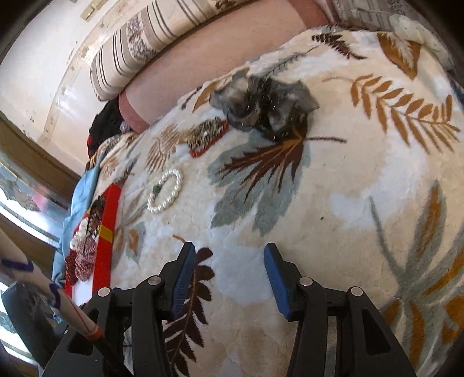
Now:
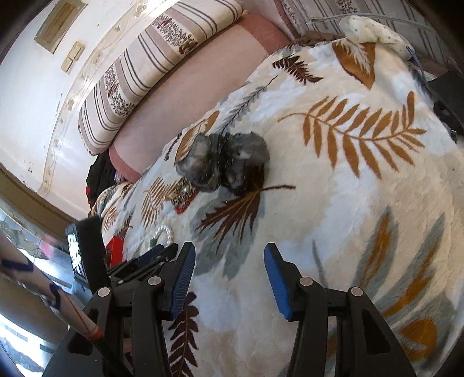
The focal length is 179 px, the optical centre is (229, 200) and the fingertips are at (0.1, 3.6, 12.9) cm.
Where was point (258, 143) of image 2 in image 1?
[307, 90]
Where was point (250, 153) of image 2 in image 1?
[299, 96]
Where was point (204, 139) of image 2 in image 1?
[244, 77]
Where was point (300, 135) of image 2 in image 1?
[348, 97]
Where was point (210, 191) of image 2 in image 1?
[244, 130]
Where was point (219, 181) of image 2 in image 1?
[258, 120]
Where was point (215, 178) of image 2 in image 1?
[256, 114]
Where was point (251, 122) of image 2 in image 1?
[291, 78]
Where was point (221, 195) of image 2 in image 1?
[253, 140]
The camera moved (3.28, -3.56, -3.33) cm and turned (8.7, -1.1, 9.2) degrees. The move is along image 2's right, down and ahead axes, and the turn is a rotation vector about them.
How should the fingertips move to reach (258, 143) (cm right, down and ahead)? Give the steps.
Match in image 1: (307, 90)
Lens distortion: too large to triangulate
Depth: about 18.7 cm
Right of the camera: about 3.2 cm
Down from the camera: about -6.2 cm
Offset = (right, down, depth) - fingertips = (3.2, -6.2, 18.7) - (0.1, 3.6, 12.9) = (3.1, -9.8, 5.8) cm
Is that point where the fingertips would close? no
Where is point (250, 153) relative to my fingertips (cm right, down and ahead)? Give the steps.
Match in image 1: (299, 96)
Lens distortion: too large to triangulate
Depth: about 17.9 cm
Right of the camera = (x - centre x) * depth / focal length = (250 - 229) * 17.9 / 179 = 2.1 cm
Down from the camera = (y - centre y) * depth / focal length = (153 - 200) * 17.9 / 179 = -4.7 cm
Offset = (right, down, depth) - fingertips = (2.1, -4.7, 17.9) - (0.1, 3.6, 12.9) = (2.0, -8.3, 5.0) cm
Is that point where the fingertips would close? no
